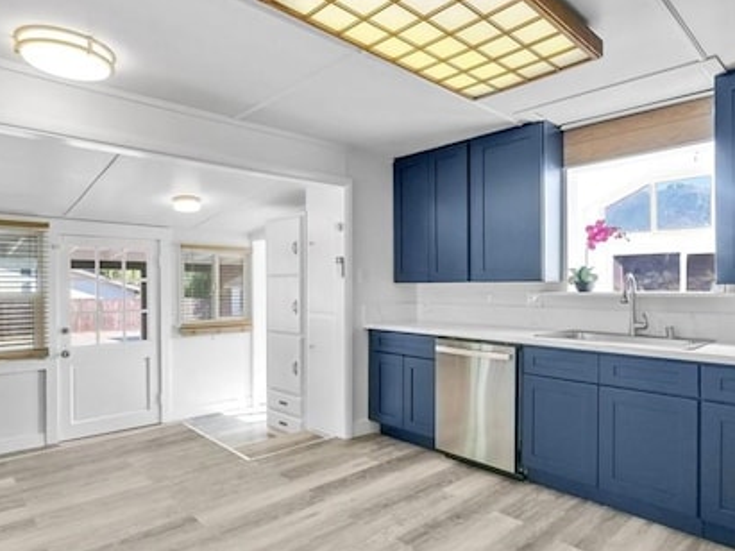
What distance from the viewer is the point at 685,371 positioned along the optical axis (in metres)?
2.37

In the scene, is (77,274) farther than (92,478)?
Yes

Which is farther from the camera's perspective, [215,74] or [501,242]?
[501,242]

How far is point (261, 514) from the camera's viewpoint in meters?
2.71

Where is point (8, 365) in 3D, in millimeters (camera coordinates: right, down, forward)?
(-2870, 724, 3945)

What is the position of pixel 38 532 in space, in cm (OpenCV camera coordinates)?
(-172, 135, 258)

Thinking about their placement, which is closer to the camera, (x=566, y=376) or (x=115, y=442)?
(x=566, y=376)

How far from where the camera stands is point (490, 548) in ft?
7.56

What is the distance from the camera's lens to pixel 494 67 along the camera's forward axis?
240cm

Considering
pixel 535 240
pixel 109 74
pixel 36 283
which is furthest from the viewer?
pixel 36 283

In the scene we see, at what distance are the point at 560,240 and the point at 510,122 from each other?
3.04ft

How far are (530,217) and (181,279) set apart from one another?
11.7 ft

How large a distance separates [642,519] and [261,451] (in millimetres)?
2596

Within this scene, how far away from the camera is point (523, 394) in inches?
121

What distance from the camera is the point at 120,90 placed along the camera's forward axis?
2.74m

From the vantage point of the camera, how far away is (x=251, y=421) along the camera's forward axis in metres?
5.09

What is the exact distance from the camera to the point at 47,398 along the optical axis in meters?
4.11

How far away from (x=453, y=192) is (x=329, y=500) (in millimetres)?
2451

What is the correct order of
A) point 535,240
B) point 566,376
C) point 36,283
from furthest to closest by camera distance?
point 36,283 → point 535,240 → point 566,376

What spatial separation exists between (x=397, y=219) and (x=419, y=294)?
2.43ft

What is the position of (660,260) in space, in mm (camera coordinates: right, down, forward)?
(1944, -100, 3132)

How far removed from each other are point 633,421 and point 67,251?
4.58 metres

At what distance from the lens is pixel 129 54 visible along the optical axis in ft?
7.62
